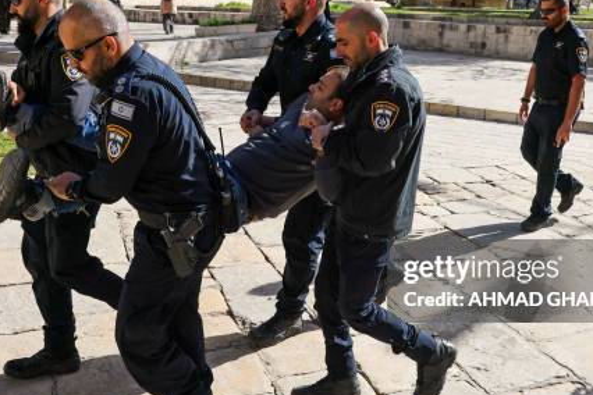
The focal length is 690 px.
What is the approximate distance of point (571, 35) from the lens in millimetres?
5035

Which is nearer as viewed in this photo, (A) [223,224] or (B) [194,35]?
(A) [223,224]

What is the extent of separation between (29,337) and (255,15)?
52.1 feet

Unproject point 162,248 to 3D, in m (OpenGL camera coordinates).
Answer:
(-0.49, -0.19, -2.55)

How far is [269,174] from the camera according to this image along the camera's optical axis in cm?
296

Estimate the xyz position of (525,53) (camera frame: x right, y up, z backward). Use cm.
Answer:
(587, 369, -1751)

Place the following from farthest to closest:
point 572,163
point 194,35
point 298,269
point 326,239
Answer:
point 194,35 → point 572,163 → point 298,269 → point 326,239

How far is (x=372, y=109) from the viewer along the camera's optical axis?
255 cm

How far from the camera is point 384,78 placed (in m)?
2.57

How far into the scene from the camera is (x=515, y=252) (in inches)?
196

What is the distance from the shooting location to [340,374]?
309 centimetres

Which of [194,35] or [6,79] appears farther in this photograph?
[194,35]

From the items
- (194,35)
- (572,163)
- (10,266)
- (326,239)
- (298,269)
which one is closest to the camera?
(326,239)

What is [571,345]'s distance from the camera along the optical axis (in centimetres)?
370

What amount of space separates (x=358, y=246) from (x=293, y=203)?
1.52 ft

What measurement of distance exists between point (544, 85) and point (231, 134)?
4.12 metres

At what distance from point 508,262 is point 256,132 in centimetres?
228

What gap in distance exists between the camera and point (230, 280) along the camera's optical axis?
4.48 meters

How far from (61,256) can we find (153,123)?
1.01m

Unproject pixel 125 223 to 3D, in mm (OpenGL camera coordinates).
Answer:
(-1346, -203, -5490)

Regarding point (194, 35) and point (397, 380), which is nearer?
point (397, 380)

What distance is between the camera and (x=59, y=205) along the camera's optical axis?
294 cm

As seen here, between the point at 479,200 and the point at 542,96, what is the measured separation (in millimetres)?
1275
